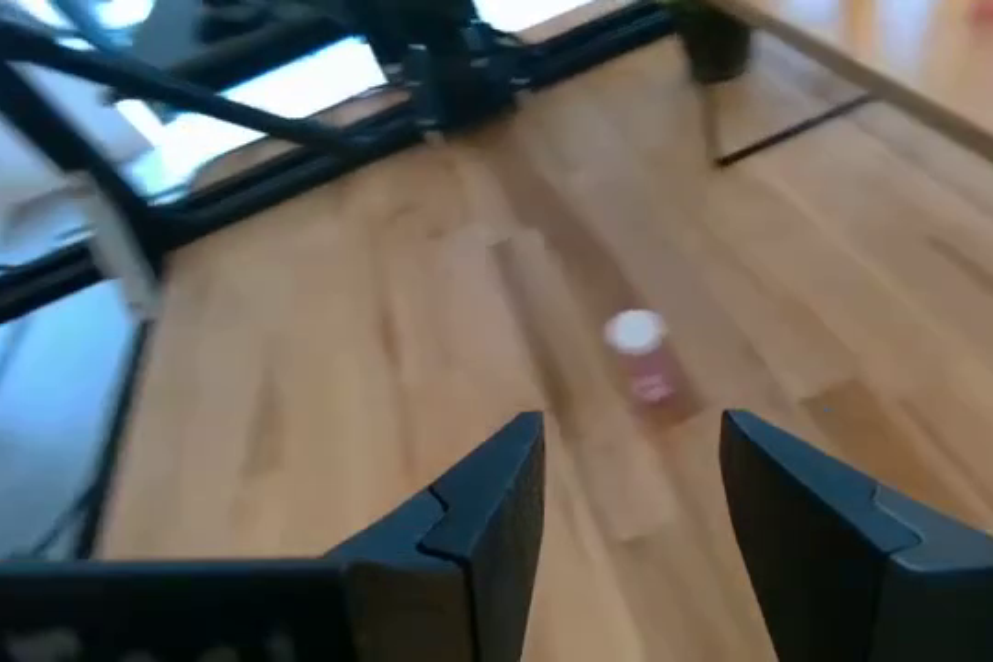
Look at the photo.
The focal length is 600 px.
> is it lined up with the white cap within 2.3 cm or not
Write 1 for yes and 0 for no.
0
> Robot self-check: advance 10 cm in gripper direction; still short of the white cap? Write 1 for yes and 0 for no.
1
